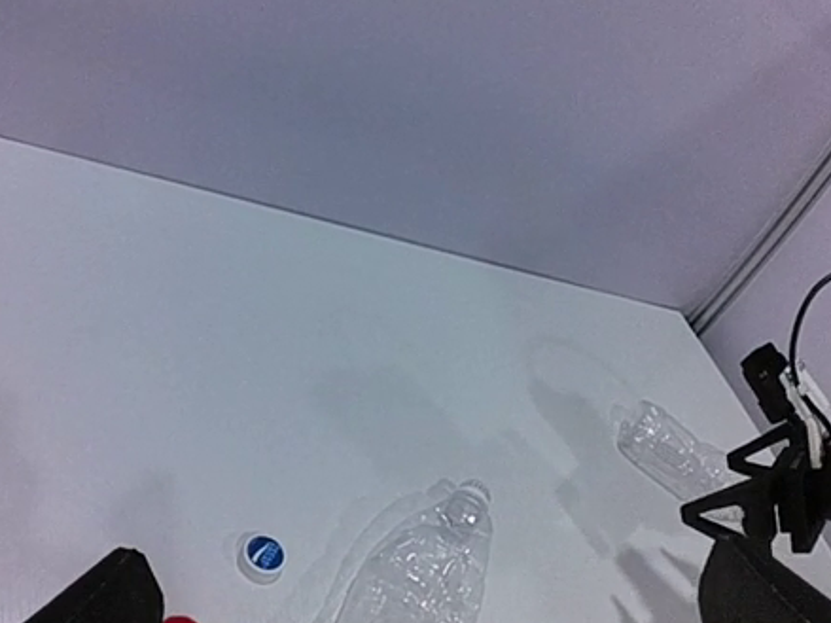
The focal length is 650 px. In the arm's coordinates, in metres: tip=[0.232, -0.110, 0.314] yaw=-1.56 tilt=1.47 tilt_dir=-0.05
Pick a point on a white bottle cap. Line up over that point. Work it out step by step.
White bottle cap: pixel (260, 555)
Going straight down, the gripper lands: below the picture
Offset right in the picture ≈ 0.055 m
Offset up in the picture ≈ 0.168 m
Picture right, in the arm's axes = (cos(yaw), sin(yaw)) = (cos(-1.56), sin(-1.56)) = (0.011, -1.000)
Picture up, in the arm's axes = (-sin(yaw), cos(yaw)) = (1.000, 0.011)
Move = offset right × picture right + offset up × picture up = 0.055 × (0.011, -1.000) + 0.168 × (1.000, 0.011) = (0.169, -0.053) m
Goal = tip + move = (0.232, -0.110) + (0.169, -0.053) = (0.401, -0.163) m
Length of the move = √(0.169² + (-0.053)²) = 0.177 m
Already lined up (within 0.02 m)? 0.177 ≥ 0.02, so no
